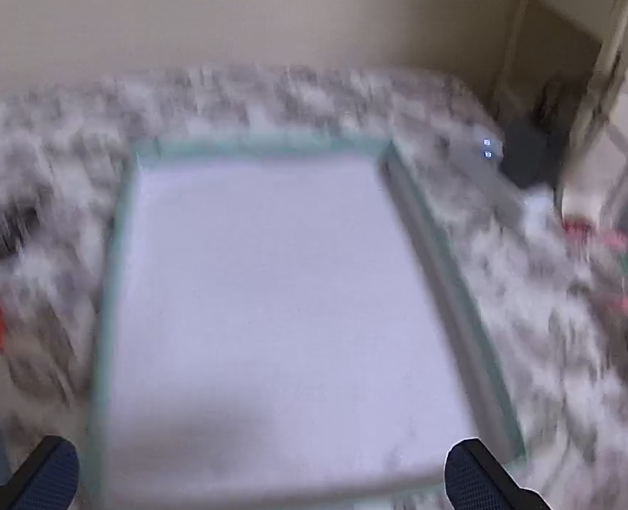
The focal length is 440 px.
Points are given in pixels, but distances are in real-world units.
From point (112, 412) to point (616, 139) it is 480mm.
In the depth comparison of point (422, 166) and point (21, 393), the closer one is point (21, 393).
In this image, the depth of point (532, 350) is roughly 288mm.
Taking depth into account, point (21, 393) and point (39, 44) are 490mm apart.
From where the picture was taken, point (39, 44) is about 473mm away.
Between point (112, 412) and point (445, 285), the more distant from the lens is point (445, 285).
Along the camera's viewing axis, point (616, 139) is 349mm out.
